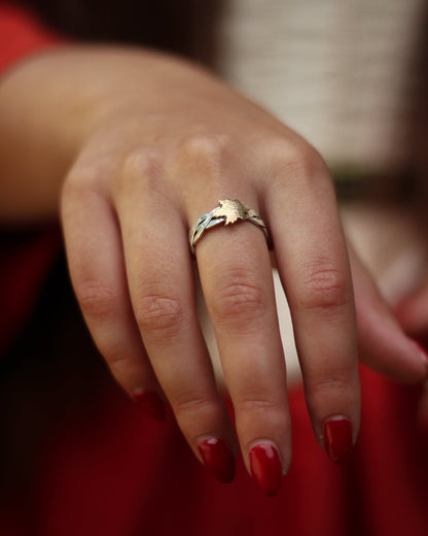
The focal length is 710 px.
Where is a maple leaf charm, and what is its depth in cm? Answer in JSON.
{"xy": [230, 210], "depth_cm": 17.0}
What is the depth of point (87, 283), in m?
0.183
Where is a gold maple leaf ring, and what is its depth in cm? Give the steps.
Pixel: (224, 219)
Endpoints: (190, 229), (254, 211)
Size in pixels = √((254 − 190)² + (229 − 211)²) = 66 px
Physical size ≈ 1.6 cm
Distance from the camera = focal length × physical size / size in pixels = 710 × 1.6 / 66 = 17.2 cm
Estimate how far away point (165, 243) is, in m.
0.174
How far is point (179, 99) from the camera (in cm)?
21.3
